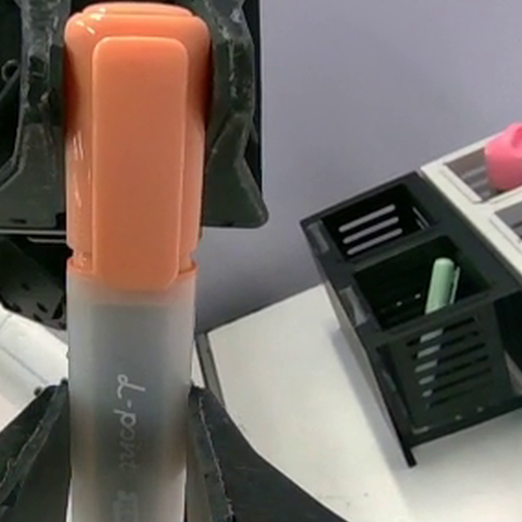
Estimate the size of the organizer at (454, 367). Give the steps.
Actual size ≈ 20.9 cm
Opposite edges: (382, 186), (482, 420)
Size in pixels = sqrt((482 - 382)^2 + (420 - 186)^2) = 254 px
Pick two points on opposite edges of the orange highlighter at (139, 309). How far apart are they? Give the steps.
Actual size ≈ 2.3 cm
Opposite edges: (69, 309), (194, 309)
Size in pixels = 194 - 69 = 125 px
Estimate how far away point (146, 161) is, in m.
0.119
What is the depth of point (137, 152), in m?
0.118
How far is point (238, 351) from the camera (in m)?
0.746
